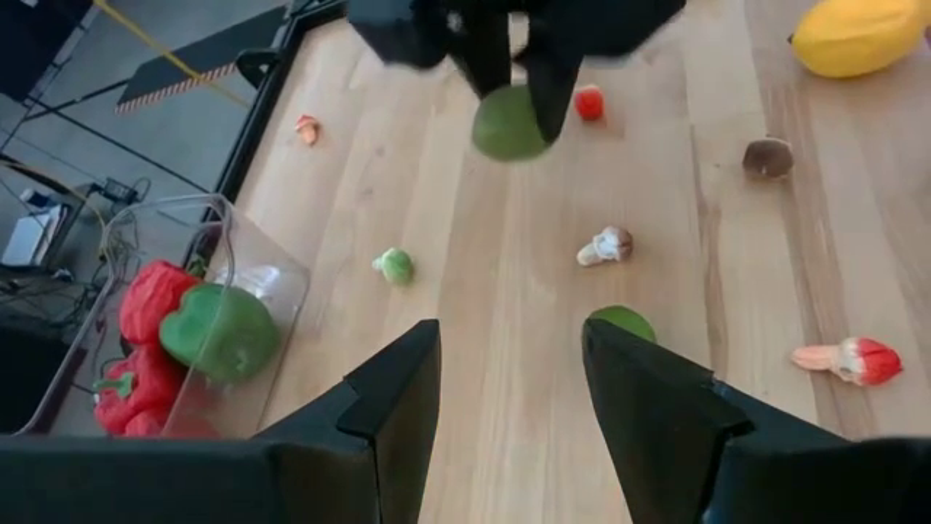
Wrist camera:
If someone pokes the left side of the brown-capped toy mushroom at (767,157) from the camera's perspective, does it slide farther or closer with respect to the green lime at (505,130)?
farther
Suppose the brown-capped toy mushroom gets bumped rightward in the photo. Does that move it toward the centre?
no
